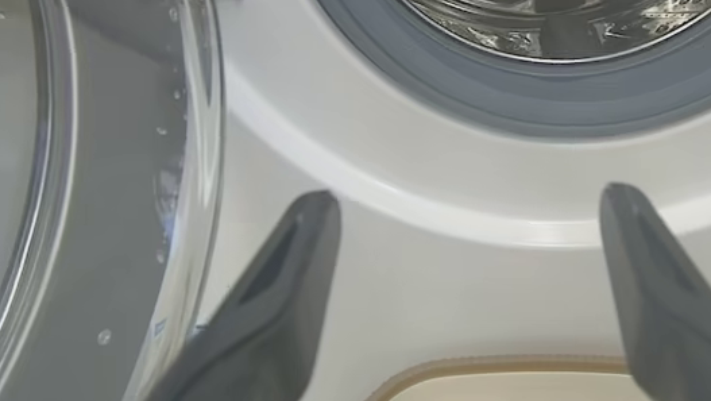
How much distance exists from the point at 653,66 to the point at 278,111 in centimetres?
22.3

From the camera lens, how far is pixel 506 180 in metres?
0.422

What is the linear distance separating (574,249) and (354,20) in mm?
208

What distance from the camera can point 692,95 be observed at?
361 millimetres

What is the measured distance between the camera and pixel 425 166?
42.0 cm

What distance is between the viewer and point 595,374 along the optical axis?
463 mm

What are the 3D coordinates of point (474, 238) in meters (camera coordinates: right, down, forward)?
(0.076, 0.025, 0.436)

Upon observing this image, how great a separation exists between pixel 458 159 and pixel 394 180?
0.042 m

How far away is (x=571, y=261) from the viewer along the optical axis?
0.441 metres

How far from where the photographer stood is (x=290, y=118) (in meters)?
0.403

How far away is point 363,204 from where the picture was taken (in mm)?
425

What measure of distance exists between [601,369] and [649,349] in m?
0.406

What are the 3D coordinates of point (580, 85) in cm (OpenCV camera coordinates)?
(13.3, -6.7, 38.3)

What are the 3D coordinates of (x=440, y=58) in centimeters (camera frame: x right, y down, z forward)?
(4.6, -7.8, 36.7)

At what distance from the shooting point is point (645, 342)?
8.7 cm

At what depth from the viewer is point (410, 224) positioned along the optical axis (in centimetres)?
43.1

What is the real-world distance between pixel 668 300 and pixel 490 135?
0.325 metres
